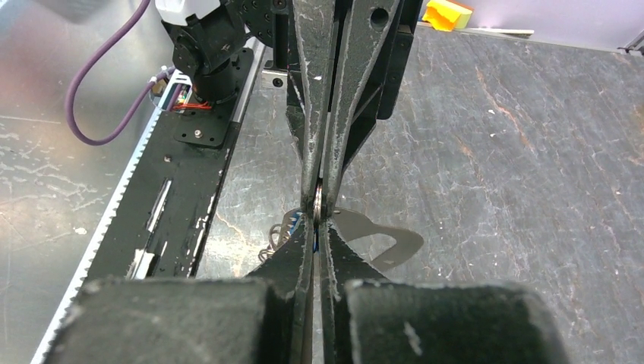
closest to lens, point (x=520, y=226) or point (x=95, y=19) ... point (x=520, y=226)
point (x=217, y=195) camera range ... 16.9 inches
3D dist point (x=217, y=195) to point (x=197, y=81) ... 6.2 inches
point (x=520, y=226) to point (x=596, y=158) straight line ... 7.4 inches
